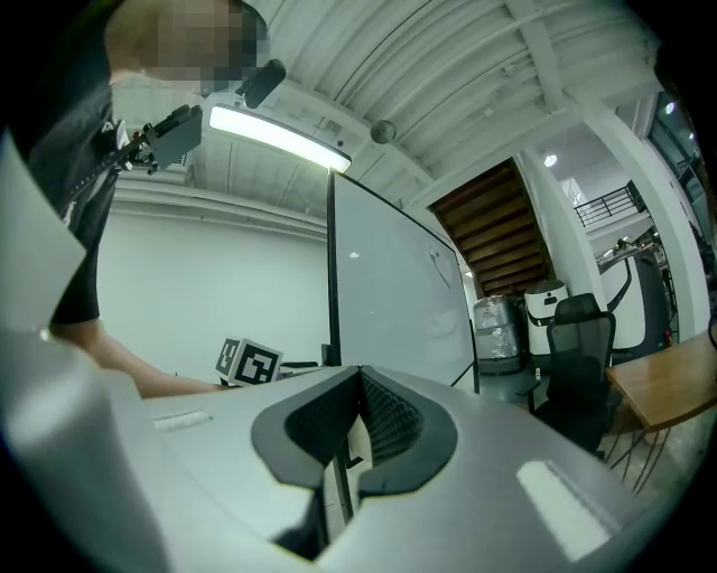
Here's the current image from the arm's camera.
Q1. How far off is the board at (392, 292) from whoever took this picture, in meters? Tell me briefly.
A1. The depth at the board at (392, 292) is 0.56 meters.

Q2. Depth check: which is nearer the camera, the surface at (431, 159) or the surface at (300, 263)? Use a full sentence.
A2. Of the surface at (431, 159) and the surface at (300, 263), nearest the camera position is the surface at (431, 159).

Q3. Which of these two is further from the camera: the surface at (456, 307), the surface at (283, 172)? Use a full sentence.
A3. Of the two, the surface at (456, 307) and the surface at (283, 172), the farther is the surface at (283, 172).

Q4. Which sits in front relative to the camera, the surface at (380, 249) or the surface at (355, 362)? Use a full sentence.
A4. Of the surface at (380, 249) and the surface at (355, 362), the one in front from the camera's view is the surface at (355, 362).

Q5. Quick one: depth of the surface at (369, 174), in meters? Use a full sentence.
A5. The image puts the surface at (369, 174) at a depth of 1.80 meters.

